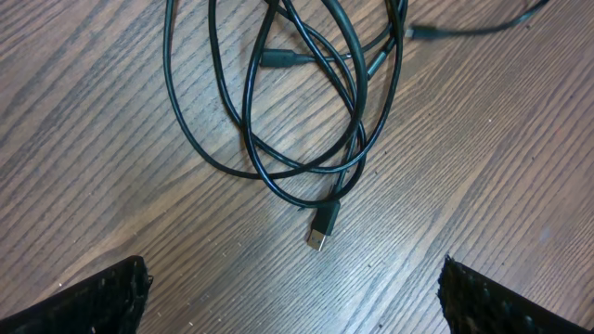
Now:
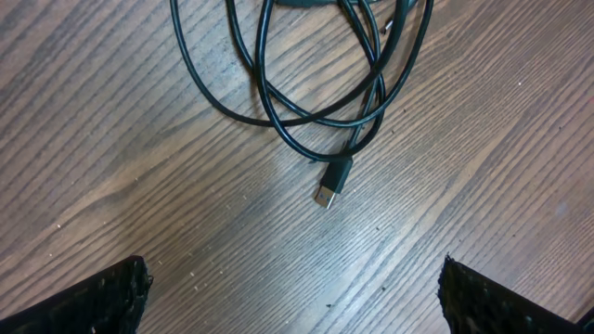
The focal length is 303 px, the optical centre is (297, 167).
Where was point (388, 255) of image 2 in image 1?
[382, 292]
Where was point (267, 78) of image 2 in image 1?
[255, 132]
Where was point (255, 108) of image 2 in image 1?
[245, 160]
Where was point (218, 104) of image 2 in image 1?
[210, 159]
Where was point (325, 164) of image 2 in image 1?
[313, 209]
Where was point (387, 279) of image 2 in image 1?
[383, 316]
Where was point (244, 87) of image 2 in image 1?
[234, 142]
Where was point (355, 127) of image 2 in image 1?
[340, 171]
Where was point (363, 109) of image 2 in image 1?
[346, 154]
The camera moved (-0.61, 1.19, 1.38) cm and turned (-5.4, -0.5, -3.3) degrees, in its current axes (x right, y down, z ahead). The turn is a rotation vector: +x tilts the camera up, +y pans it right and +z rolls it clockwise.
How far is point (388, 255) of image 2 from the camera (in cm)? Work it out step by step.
Match in image 1: (382, 292)
Lens distortion: small
Without the rotation = (382, 292) rotated by (5.4, 0.5, 3.3) degrees = (376, 265)
Shift in x = 376 - 388 = -12 px
Pixels from centre = 376 - 297 = 79 px
Depth = (focal length * move right - pixels from centre * move ahead) / shift = (303 * (-0.61) - 79 * 1.38) / (-12) = (-184.83 - 109.02) / (-12) = -293.85 / (-12) = 24.5 cm
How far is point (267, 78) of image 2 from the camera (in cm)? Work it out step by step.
Match in image 1: (255, 132)
Lens distortion: small
Without the rotation = (255, 132) rotated by (5.4, 0.5, 3.3) degrees = (260, 100)
Shift in y = 100 - 78 = 22 px
Pixels from centre = 100 - 167 = -67 px
Depth = (focal length * move down - pixels from centre * move ahead) / shift = (303 * 1.19 - (-67) * 1.38) / 22 = (360.57 - (-92.46)) / 22 = 453.03 / 22 = 20.6 cm
